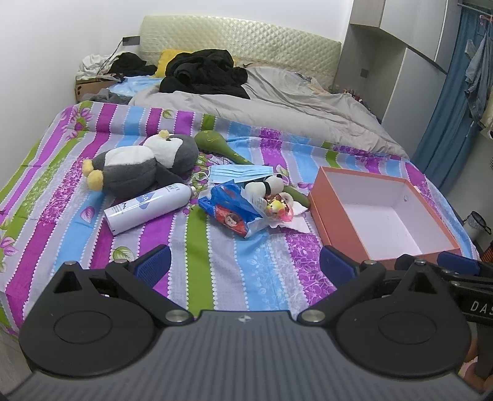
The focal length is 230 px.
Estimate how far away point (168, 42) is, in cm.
162.6
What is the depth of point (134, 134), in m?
0.780
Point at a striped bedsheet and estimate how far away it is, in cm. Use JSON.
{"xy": [216, 277], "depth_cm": 42.1}
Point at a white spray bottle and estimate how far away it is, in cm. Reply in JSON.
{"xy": [148, 208], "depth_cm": 48.1}
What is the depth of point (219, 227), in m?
0.527
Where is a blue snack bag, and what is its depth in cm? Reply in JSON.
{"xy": [230, 213], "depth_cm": 51.7}
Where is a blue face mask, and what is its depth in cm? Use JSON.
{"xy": [237, 172], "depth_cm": 66.3}
